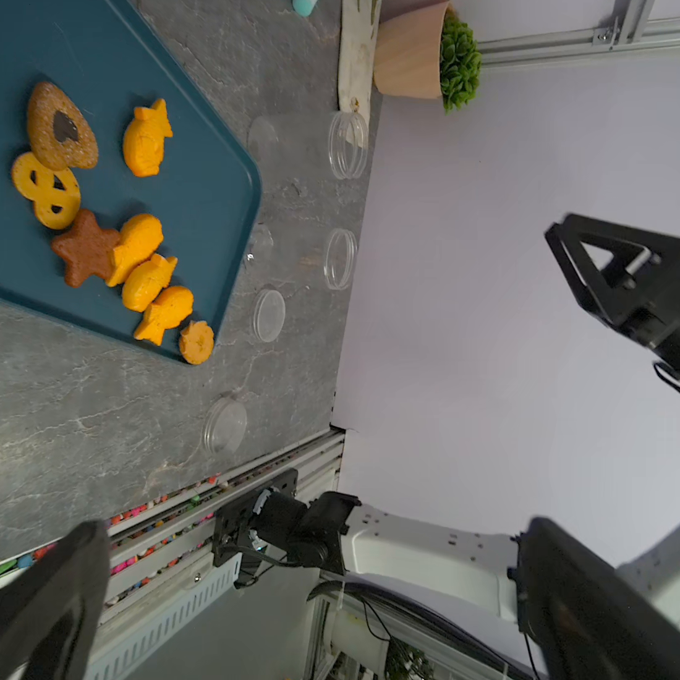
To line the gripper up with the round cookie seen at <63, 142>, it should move 155 mm to the left and 57 mm up.
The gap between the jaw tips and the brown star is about 262 mm.
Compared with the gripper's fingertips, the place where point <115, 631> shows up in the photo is lower.
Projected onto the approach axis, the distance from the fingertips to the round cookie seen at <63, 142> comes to 221 mm.
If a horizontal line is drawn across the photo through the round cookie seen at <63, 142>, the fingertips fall below it.
